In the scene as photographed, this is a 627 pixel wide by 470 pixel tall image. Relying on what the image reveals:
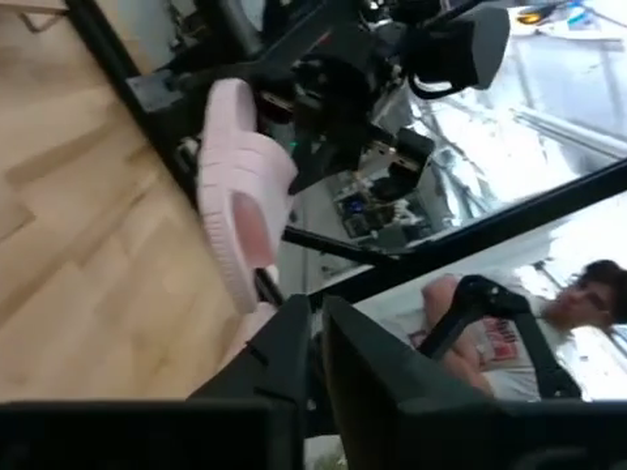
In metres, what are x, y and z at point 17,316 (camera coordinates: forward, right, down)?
(0.278, -0.208, 0.057)

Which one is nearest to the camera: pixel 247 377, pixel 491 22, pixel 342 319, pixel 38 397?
pixel 247 377

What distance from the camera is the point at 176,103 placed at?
0.58 meters

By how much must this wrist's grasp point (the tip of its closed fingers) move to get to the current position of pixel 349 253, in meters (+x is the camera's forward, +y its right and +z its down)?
(0.560, 0.054, 0.010)

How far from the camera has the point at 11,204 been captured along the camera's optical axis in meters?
0.31

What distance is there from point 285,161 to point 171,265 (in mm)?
234

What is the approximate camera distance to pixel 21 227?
31.1 cm

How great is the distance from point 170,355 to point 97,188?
18.9cm

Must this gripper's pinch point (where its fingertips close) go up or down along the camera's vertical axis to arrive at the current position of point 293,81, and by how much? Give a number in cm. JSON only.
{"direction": "up", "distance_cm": 15.9}

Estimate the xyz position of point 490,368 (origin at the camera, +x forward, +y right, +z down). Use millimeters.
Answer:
(1576, 635, 485)

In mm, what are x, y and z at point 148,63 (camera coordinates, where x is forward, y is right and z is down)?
(686, -277, -287)

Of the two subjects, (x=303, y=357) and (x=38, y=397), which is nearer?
(x=303, y=357)

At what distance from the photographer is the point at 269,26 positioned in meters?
1.05

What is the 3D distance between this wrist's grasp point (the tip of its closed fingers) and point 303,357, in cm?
3.8

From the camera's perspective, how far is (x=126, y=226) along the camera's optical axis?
1.451ft

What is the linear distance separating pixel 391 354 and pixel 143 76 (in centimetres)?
63.4

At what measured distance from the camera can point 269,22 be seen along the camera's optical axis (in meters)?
1.04

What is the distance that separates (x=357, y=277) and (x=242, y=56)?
506mm

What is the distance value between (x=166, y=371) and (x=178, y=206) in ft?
0.82

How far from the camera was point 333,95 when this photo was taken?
0.37m

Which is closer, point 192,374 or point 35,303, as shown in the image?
point 35,303

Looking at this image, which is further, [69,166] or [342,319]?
[69,166]

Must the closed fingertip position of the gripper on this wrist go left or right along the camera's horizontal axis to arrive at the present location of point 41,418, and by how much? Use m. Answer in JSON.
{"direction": "left", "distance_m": 0.023}

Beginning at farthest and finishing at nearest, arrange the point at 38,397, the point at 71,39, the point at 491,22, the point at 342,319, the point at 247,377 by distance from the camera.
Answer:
the point at 71,39
the point at 491,22
the point at 38,397
the point at 342,319
the point at 247,377

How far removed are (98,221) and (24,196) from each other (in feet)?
0.27

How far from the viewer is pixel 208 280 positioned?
1.874 ft

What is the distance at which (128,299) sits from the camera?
0.40 metres
